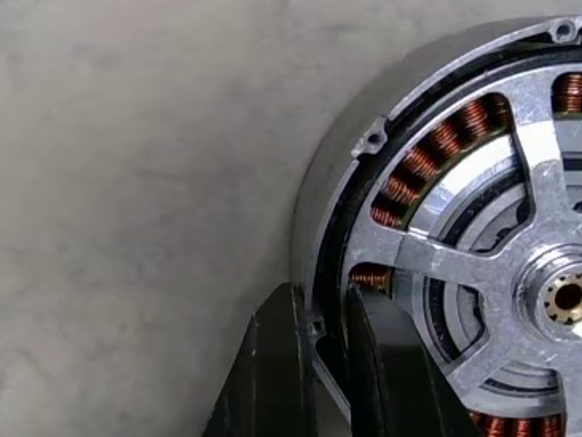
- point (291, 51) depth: 4.2 inches
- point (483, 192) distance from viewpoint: 3.8 inches
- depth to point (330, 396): 4.3 inches
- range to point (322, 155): 4.0 inches
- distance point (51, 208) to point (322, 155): 1.7 inches
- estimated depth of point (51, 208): 3.9 inches
